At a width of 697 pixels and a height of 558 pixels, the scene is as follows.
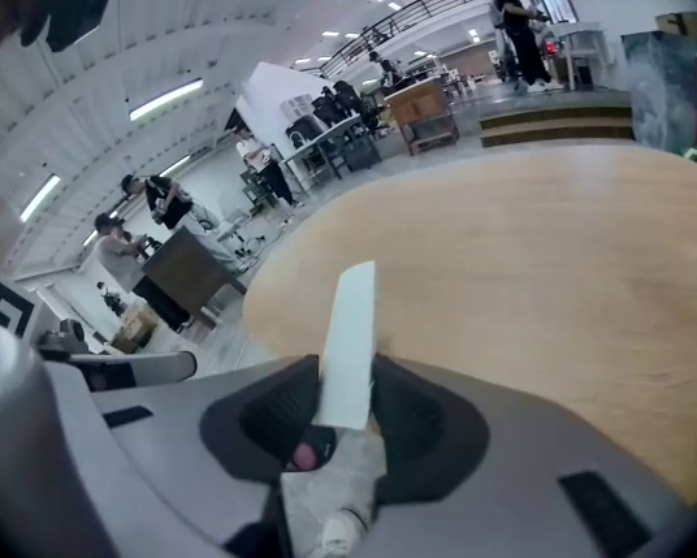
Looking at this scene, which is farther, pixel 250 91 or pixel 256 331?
pixel 250 91

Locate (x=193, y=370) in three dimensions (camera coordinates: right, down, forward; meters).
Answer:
(-0.135, 0.082, 0.140)

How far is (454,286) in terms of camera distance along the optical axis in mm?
176

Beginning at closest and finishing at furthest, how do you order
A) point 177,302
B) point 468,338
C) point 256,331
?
point 468,338 → point 256,331 → point 177,302

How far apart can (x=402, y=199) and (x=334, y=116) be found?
3.778 m

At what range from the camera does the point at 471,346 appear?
133 mm

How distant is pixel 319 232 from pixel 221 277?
1.371 meters

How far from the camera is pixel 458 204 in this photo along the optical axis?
0.832 ft

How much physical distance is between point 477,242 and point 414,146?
101.28 inches

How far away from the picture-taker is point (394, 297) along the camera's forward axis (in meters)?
0.205

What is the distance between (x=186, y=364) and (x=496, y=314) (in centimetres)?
26.0

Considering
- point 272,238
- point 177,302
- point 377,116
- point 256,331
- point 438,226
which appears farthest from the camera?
point 377,116

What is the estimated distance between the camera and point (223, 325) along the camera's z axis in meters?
1.394

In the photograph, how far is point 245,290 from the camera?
1.583m

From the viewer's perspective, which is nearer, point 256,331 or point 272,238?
point 256,331

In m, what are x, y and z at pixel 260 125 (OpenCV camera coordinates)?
(-1.817, -3.135, 3.174)

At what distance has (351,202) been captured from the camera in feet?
1.588

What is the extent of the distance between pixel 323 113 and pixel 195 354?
13.254 ft

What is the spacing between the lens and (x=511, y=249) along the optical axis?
0.535 ft

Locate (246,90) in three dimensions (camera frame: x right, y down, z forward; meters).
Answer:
(-2.023, -3.678, 2.633)

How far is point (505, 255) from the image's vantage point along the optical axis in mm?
164

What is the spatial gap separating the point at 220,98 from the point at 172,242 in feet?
13.052

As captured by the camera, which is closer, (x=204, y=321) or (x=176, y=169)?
(x=204, y=321)
